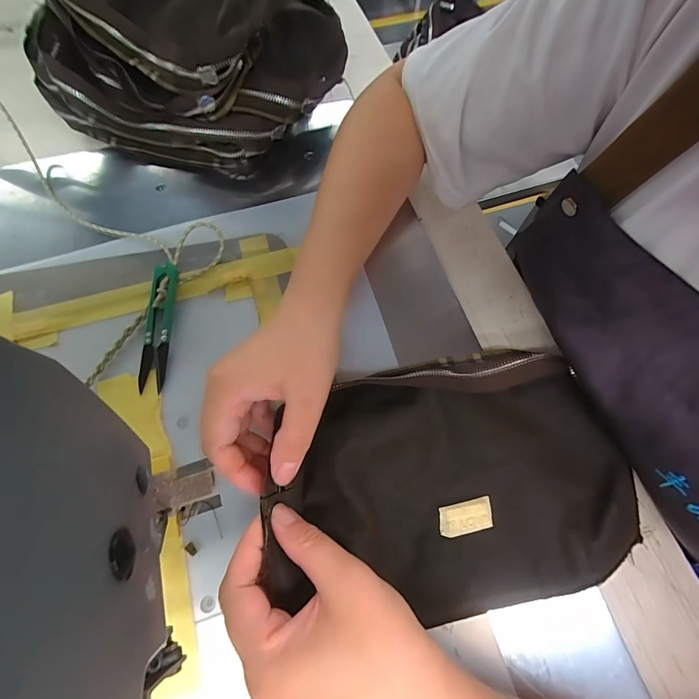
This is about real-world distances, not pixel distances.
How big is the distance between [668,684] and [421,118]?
406 mm

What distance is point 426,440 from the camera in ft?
0.771

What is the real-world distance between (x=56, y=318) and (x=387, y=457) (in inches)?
11.26

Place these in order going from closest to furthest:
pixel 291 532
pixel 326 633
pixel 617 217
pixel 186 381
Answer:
1. pixel 326 633
2. pixel 291 532
3. pixel 617 217
4. pixel 186 381

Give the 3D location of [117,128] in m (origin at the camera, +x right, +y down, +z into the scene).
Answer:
(-0.230, -0.219, 0.337)

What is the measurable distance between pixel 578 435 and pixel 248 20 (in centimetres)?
39.8

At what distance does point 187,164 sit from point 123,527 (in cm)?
35.3

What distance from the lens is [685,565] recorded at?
0.739 ft

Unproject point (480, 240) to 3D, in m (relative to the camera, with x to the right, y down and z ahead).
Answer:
(0.127, -0.105, 0.328)

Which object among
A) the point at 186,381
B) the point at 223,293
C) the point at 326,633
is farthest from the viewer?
the point at 223,293

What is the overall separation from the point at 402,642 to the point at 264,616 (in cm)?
6.3

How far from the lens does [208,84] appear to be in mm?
280

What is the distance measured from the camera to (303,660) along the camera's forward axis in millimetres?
143

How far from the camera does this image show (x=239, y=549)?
0.176 metres

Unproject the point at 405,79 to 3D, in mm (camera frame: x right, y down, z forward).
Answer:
(42, -204, 258)

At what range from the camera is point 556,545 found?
0.217 meters

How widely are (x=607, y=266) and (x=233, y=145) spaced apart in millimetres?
323

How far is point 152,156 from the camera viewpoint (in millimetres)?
348

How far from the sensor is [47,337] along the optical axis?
27.0 centimetres

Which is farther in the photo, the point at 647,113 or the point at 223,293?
the point at 223,293

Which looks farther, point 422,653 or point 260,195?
point 260,195

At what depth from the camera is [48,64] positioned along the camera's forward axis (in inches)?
12.21

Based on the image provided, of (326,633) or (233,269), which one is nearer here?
(326,633)
